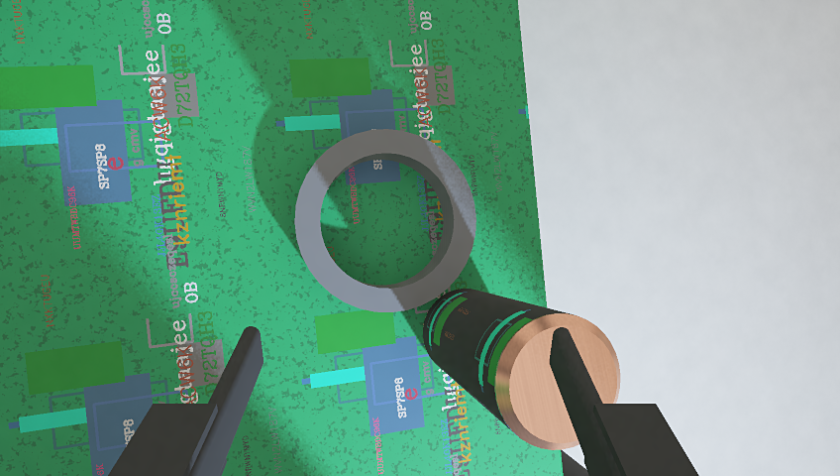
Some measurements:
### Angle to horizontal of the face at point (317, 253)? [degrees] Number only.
0

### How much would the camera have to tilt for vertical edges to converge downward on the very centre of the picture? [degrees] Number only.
12

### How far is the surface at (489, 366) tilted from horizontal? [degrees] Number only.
90

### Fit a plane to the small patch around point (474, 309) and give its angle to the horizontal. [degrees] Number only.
90

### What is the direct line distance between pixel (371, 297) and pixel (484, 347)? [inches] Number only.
4

